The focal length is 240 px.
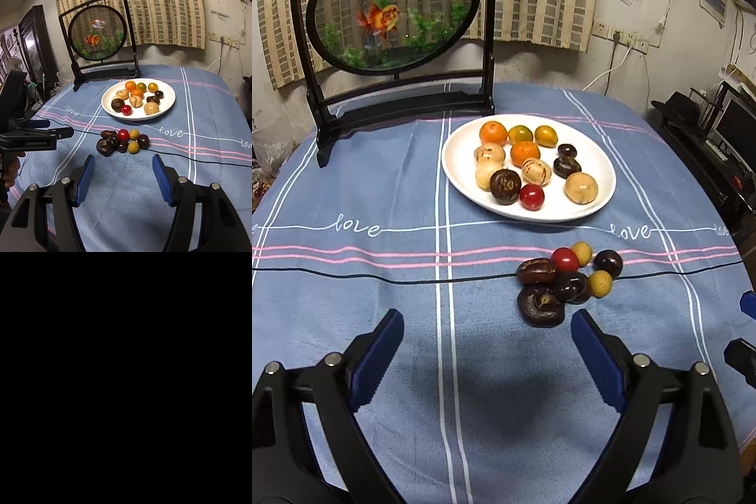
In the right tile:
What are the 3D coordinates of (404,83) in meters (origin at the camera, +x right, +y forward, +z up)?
(-0.175, 0.325, 0.308)

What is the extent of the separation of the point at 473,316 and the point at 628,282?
0.186 m

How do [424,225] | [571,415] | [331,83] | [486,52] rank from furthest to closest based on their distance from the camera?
1. [331,83]
2. [486,52]
3. [424,225]
4. [571,415]

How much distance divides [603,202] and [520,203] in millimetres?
106

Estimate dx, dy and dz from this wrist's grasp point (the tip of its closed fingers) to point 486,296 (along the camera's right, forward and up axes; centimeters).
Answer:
(-0.7, 10.9, -1.4)

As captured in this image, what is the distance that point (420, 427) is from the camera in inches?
6.27

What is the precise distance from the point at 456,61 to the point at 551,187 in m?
0.903

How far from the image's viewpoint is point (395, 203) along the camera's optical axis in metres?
0.290

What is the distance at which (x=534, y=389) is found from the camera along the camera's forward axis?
7.59 inches

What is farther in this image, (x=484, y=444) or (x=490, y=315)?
(x=490, y=315)

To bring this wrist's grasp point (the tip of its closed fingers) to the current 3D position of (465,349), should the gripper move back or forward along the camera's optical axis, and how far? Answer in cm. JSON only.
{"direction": "forward", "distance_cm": 7.9}

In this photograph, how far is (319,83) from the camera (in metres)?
0.649

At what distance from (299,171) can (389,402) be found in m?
0.432

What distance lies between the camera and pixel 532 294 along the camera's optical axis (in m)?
0.224

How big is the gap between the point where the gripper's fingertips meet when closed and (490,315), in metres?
0.104

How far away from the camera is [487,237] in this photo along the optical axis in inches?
10.90

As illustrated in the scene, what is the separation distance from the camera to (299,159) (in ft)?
1.070

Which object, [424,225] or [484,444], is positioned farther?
[424,225]

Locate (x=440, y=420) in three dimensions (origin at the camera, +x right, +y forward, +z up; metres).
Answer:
(-0.052, 0.165, -0.149)

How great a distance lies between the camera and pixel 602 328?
23.0 centimetres

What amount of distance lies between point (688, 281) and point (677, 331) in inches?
3.10

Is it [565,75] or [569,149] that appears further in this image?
[565,75]

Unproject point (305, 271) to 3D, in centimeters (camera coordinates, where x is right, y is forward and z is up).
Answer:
(-24.4, 21.7, -2.7)

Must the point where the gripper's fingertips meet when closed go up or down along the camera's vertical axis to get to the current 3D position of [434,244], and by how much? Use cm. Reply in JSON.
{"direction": "up", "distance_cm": 4.0}

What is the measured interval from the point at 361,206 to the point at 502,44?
96.7 centimetres

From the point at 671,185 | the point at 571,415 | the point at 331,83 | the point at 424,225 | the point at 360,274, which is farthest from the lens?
the point at 331,83

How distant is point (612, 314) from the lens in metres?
0.237
